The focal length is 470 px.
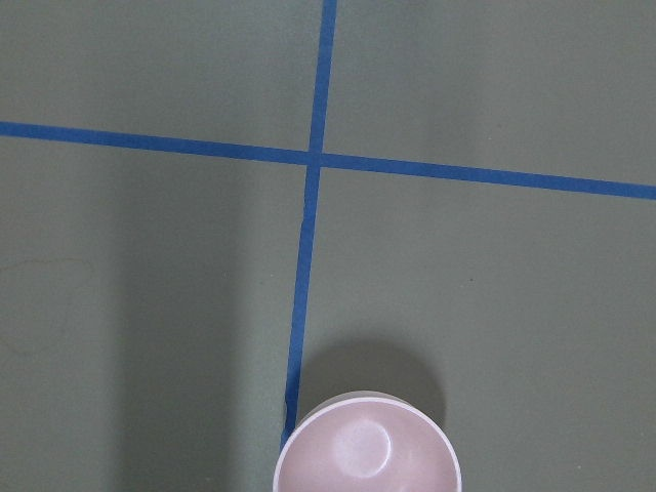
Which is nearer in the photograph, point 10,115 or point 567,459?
point 10,115

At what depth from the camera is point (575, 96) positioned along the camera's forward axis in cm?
35.1

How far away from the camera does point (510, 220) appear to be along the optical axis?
355 mm

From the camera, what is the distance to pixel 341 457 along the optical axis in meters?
0.349

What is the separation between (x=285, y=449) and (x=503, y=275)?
0.201m

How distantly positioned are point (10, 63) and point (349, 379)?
0.336 metres

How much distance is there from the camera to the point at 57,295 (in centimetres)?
34.6

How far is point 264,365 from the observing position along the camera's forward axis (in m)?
0.355

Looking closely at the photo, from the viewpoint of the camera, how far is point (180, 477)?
0.357m

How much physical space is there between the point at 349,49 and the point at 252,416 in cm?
28.1

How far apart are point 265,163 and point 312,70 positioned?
0.247 ft

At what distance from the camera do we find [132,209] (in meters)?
0.344

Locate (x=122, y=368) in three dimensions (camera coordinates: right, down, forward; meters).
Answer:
(-0.153, 0.092, 0.351)

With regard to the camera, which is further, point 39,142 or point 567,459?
point 567,459

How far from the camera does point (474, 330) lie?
1.179ft

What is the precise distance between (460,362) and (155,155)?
27.5 centimetres

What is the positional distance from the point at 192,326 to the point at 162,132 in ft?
0.470

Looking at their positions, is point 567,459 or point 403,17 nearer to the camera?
point 403,17

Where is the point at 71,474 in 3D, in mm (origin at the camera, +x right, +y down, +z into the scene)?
(-193, 173, 354)

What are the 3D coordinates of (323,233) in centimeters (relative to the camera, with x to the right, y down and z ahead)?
(-0.4, -0.8, 35.1)

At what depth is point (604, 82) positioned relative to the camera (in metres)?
0.351
